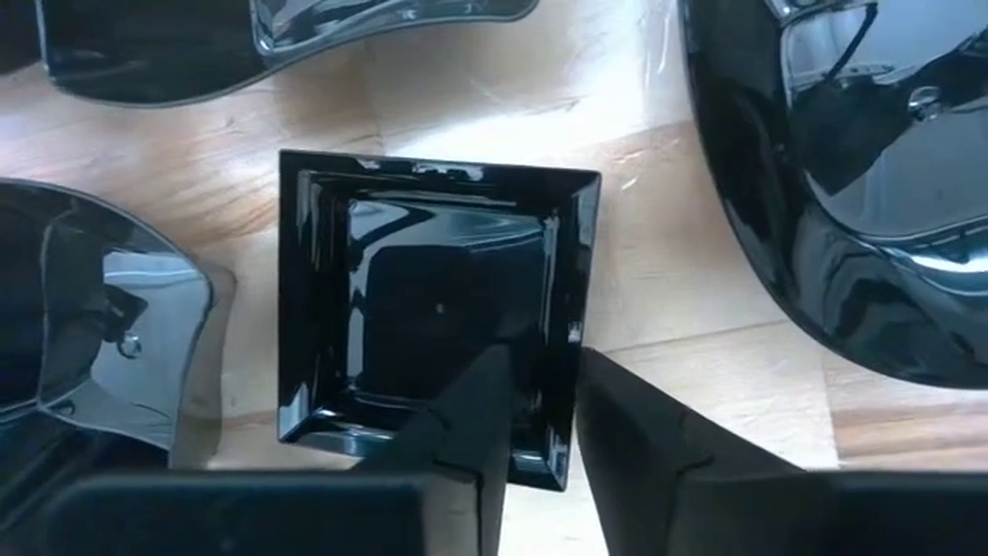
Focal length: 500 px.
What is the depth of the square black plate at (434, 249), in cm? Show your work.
Real size ≈ 6.3 cm
Edge pixels: (280, 301), (581, 331)
Size in pixels = √((581 - 280)² + (331 - 301)²) = 302 px
Depth = focal length · real size / size in pixels = 500 · 6.3 / 302 = 10.4 cm
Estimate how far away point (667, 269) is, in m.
0.104
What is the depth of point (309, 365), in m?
0.110
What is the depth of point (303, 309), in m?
0.106
